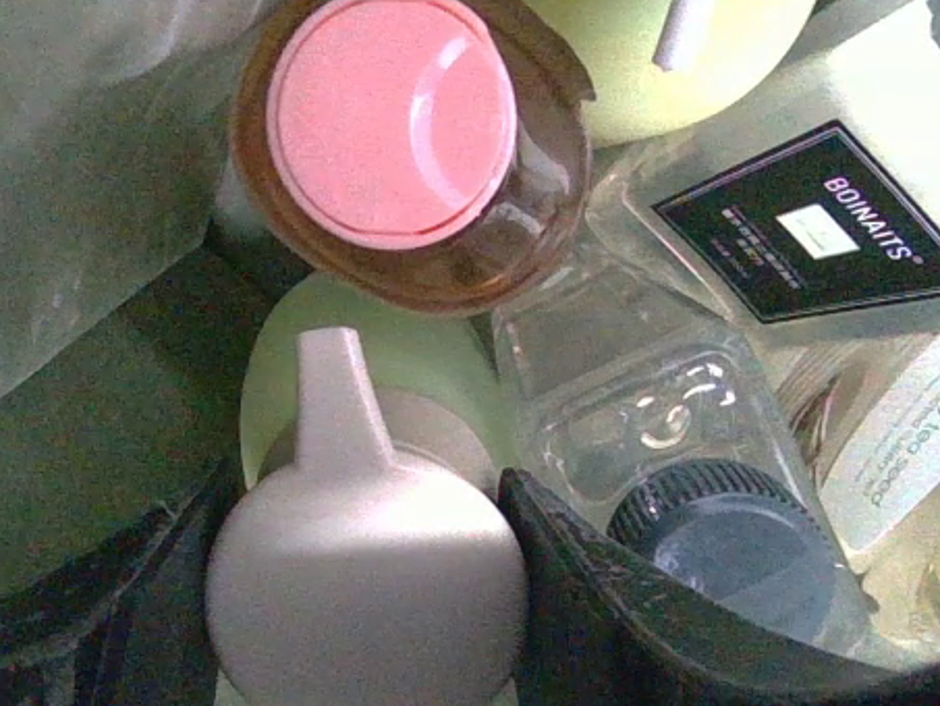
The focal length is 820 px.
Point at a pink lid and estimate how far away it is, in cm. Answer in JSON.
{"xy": [393, 100], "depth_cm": 9.2}
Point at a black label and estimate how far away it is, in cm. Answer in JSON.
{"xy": [804, 227], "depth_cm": 19.6}
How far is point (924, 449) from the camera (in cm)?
17.4
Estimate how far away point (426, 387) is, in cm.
15.0
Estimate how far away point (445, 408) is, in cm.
14.6
